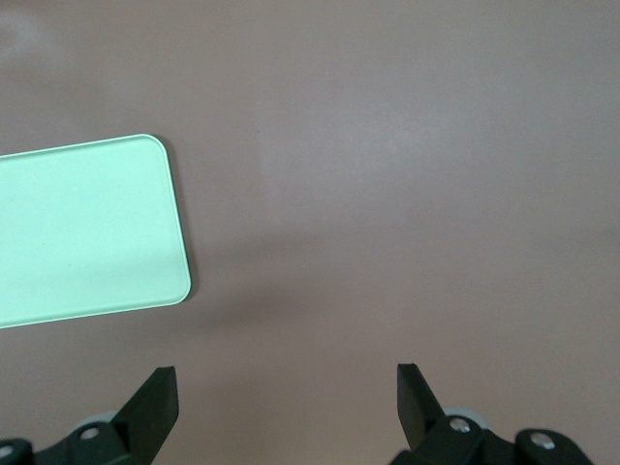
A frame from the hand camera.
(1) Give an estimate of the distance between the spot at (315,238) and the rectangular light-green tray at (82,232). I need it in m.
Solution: Approx. 0.365 m.
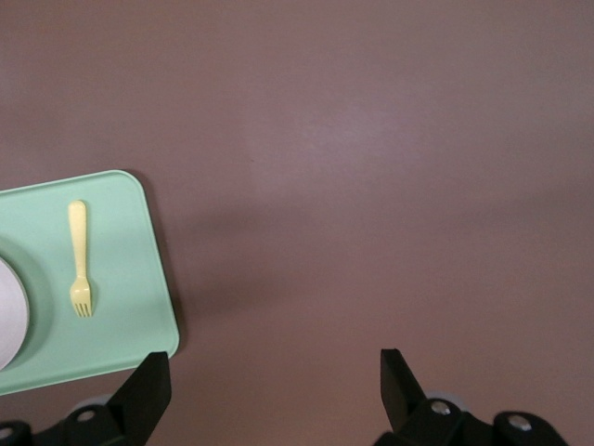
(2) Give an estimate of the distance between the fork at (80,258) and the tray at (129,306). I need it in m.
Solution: Approx. 0.089 m.
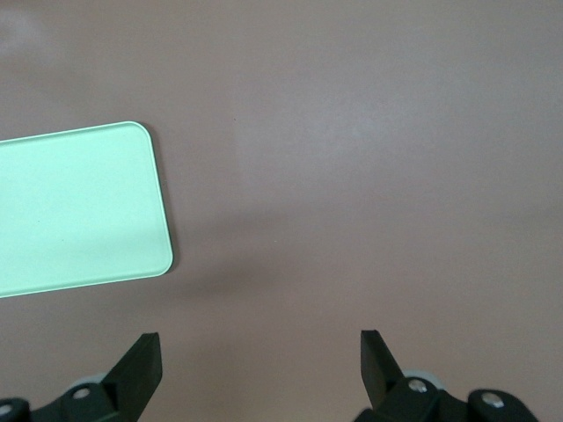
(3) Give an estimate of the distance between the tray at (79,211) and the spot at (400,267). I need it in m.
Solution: Approx. 0.563 m.
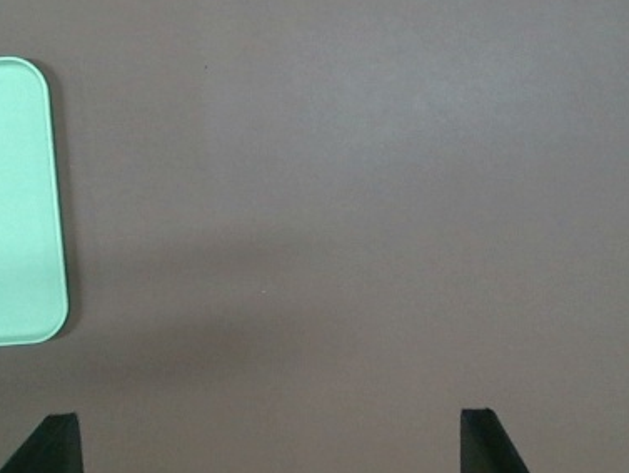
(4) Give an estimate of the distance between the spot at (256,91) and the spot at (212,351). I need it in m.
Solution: Approx. 0.248 m.
